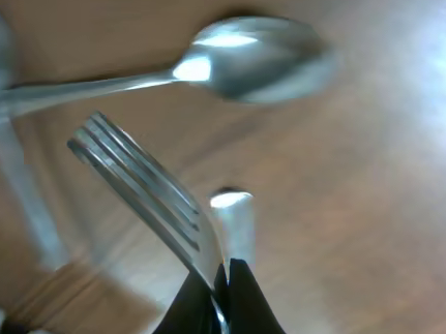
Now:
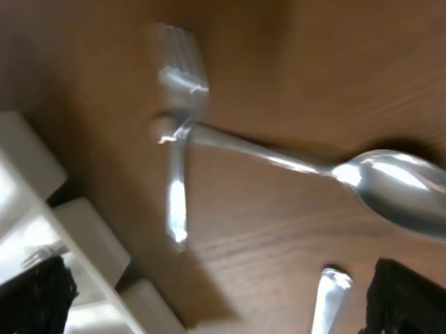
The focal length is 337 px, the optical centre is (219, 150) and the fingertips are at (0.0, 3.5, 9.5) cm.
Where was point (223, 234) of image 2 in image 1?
[104, 213]
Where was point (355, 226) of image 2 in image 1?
[224, 133]
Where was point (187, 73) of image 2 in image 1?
out of view
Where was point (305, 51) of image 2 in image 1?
out of view
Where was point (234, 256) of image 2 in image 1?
[126, 236]
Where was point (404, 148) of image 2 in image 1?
[225, 16]
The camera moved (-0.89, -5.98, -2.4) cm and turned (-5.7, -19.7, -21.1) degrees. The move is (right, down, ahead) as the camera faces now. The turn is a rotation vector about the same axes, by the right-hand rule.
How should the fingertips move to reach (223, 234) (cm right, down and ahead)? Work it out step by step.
Same point in image 1: (104, 213)
Lens distortion: small
With the camera's turn undone = (104, 213) rotated by (5.7, 19.7, 21.1) degrees = (214, 155)
Disparity in y = 155 - 234 = -79 px
Pixels from centre = 155 - 150 = 5 px
Depth = (focal length · move down - pixels from centre · move ahead) / disparity = (337 · (-5.98) - 5 · (-2.4)) / (-79) = (-2015.26 - (-12)) / (-79) = -2003.26 / (-79) = 25.4 cm
Right of the camera = (x - centre x) · depth / focal length = (223 - 219) · 25.4 / 337 = 0.3 cm
Down from the camera = (y - centre y) · depth / focal length = (234 - 150) · 25.4 / 337 = 6.3 cm
From the fingertips = (right, down, depth) - fingertips = (0.3, 6.3, 25.4) - (0.0, 3.5, 9.5) = (0.3, 2.8, 15.9) cm
Between the fingers? no
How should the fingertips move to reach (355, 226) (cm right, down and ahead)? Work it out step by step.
Same point in image 1: (224, 133)
Lens distortion: small
With the camera's turn undone = (224, 133) rotated by (5.7, 19.7, 21.1) degrees = (356, 123)
Disparity in y = 123 - 226 = -103 px
Pixels from centre = 123 - 150 = -27 px
Depth = (focal length · move down - pixels from centre · move ahead) / disparity = (337 · (-5.98) - (-27) · (-2.4)) / (-103) = (-2015.26 - 64.8) / (-103) = -2080.06 / (-103) = 20.2 cm
Right of the camera = (x - centre x) · depth / focal length = (355 - 219) · 20.2 / 337 = 8.2 cm
Down from the camera = (y - centre y) · depth / focal length = (226 - 150) · 20.2 / 337 = 4.6 cm
From the fingertips = (right, down, depth) - fingertips = (8.2, 4.6, 20.2) - (0.0, 3.5, 9.5) = (8.2, 1.1, 10.7) cm
Between the fingers? no
